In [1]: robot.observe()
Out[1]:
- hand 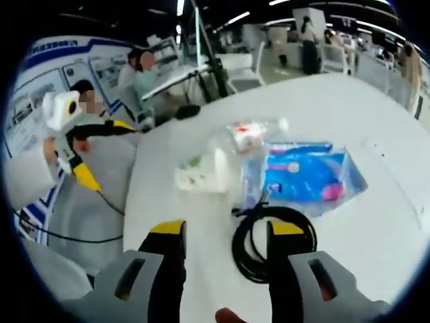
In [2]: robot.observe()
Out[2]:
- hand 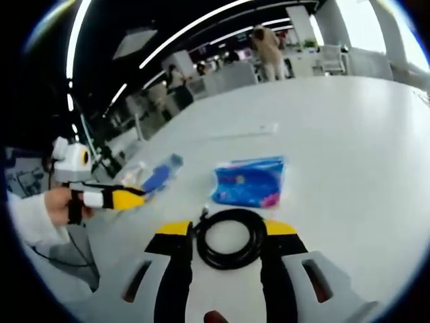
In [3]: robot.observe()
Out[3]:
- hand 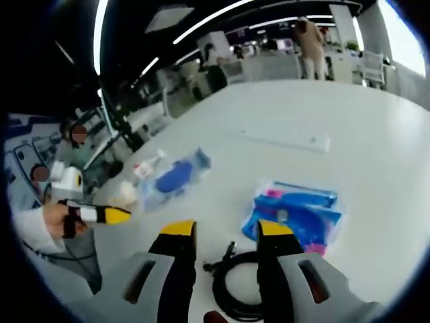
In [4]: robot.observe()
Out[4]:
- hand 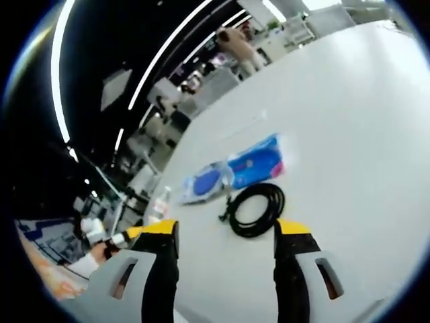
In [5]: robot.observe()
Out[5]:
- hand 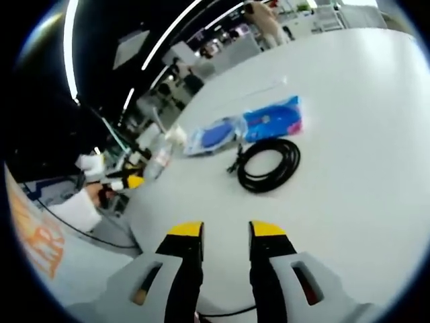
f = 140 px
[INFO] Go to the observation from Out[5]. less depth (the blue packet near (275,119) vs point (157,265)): point (157,265)
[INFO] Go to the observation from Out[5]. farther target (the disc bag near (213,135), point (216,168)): the disc bag near (213,135)
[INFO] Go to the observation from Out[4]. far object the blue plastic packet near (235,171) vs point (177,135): point (177,135)
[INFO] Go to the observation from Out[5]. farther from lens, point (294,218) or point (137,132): point (137,132)
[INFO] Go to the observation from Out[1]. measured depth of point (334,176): 165 millimeters
